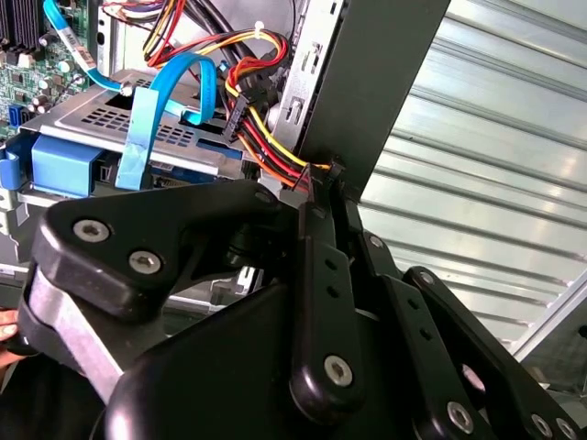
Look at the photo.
- Tell me the distance between the camera and the surface at (193, 246). Measure in cm. Number only.
= 9.3
- Give the depth of the surface at (111, 390) relative to the camera. Measure in cm. Number only.
= 6.1
- Between the surface at (43, 133) and the surface at (36, 340), which is nearer the lens?
= surface at (36, 340)
- What's the camera's distance to the surface at (249, 369) (cm)? Number only.
= 6.4
- Which is nearest the camera out of the surface at (251, 352) and the surface at (517, 154)?
= surface at (251, 352)
- In the actual world, the surface at (251, 352) is how far from the surface at (193, 246) (cm)? Number only.
= 3.6
- Distance between the surface at (36, 340) and the surface at (43, 133) please
Measure in cm. Number only.
= 14.3
- need distance the surface at (249, 369) to the surface at (111, 390)
Measure in cm. Number only.
= 2.3
